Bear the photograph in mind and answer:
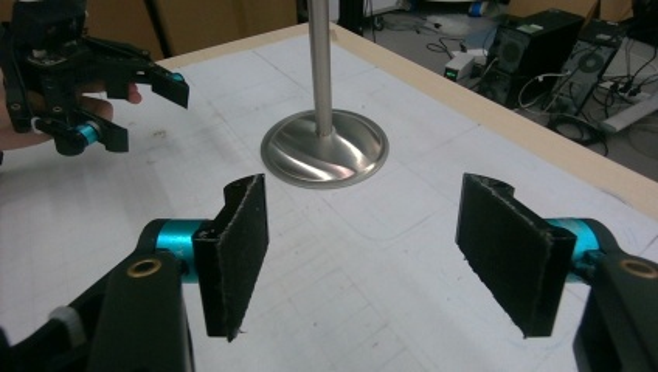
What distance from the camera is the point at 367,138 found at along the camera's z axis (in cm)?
39.4

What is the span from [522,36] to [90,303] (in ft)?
5.669

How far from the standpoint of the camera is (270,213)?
32.4cm

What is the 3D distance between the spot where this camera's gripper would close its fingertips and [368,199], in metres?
0.225

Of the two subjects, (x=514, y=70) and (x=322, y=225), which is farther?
(x=514, y=70)

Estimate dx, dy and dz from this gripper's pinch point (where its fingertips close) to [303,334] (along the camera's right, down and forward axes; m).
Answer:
(-0.027, 0.098, 0.130)

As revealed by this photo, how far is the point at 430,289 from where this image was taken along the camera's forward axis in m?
0.266

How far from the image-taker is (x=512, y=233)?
0.256ft

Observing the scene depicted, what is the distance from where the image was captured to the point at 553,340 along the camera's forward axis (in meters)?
0.237

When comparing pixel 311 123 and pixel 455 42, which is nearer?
pixel 311 123

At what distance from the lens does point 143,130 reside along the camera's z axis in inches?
16.81

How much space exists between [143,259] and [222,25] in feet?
6.535

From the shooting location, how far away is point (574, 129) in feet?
4.904

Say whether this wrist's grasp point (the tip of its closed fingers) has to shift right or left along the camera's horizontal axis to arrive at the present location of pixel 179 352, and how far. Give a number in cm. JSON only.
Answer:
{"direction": "left", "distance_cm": 3.0}

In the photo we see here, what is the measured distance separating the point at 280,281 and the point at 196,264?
0.211 meters

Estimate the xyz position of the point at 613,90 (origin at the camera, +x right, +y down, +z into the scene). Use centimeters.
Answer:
(144.5, -48.6, 168.8)

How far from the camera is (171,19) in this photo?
5.323 ft

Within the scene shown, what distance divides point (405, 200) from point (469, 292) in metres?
0.104

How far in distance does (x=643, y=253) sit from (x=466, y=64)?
1.601 meters

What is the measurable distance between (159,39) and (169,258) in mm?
2031

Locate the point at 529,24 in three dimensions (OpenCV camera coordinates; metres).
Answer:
(0.891, -0.718, 1.470)

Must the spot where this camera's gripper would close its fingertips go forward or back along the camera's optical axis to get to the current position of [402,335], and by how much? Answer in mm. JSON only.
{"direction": "forward", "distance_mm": 128}

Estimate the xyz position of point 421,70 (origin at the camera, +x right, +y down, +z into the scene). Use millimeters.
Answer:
(157, -195, 563)

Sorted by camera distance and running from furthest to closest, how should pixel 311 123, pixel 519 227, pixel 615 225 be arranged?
1. pixel 311 123
2. pixel 615 225
3. pixel 519 227

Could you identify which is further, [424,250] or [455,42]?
[455,42]

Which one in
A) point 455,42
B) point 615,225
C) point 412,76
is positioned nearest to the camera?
point 615,225

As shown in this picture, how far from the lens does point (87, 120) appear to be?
0.255 meters
